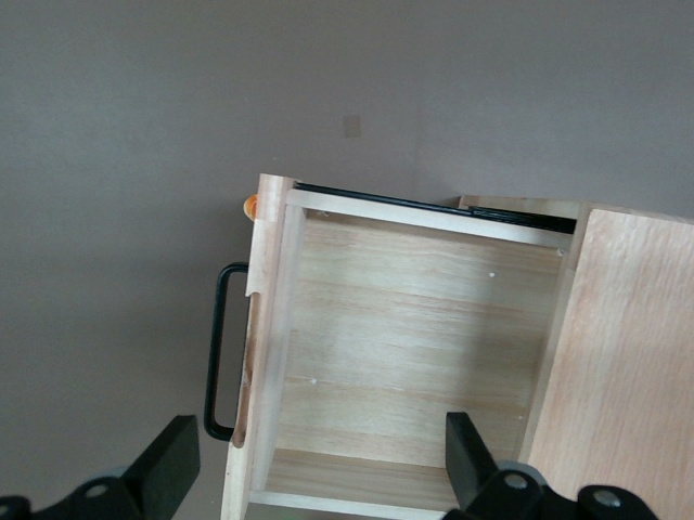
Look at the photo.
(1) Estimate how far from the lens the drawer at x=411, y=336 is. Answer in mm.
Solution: That's 430 millimeters.
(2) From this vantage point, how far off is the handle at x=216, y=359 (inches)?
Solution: Its depth is about 14.7 inches.
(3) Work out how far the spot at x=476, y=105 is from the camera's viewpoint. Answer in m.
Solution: 0.594 meters.
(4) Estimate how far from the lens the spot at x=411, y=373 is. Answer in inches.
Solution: 17.2 inches from the camera.
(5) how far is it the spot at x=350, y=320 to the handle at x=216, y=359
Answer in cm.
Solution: roughly 13.3 centimeters
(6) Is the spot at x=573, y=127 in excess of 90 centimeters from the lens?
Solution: Nope
